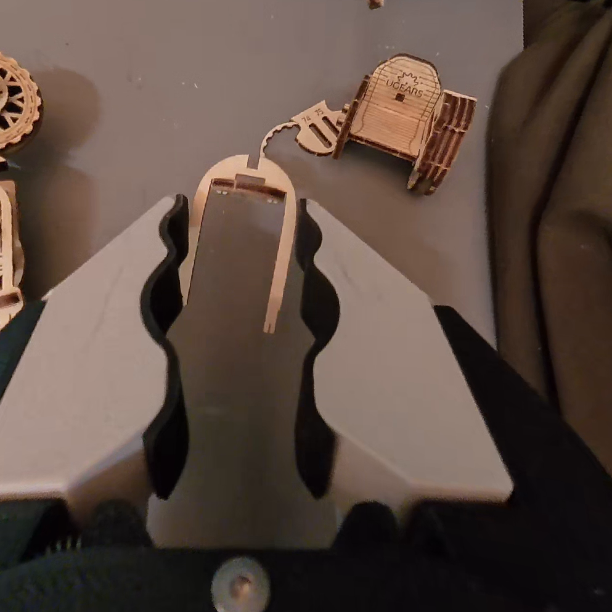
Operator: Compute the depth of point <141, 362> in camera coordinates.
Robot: 8.0 cm
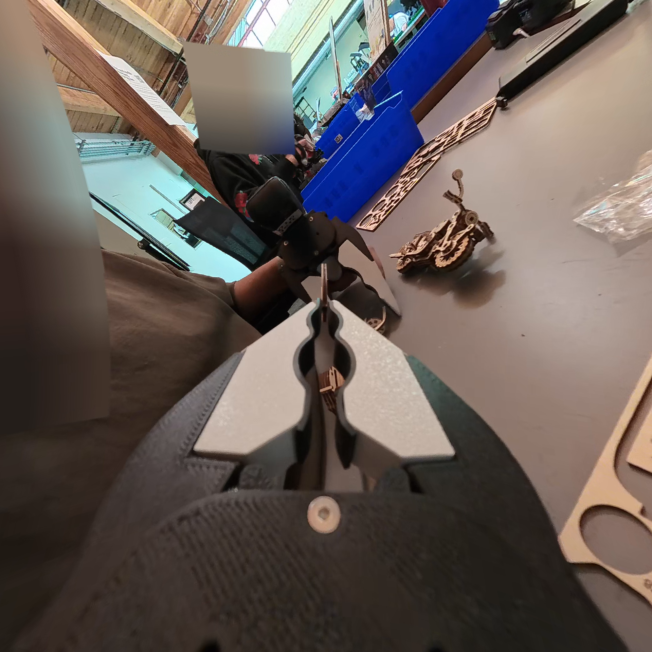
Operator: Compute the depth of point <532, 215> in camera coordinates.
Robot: 24.0 cm
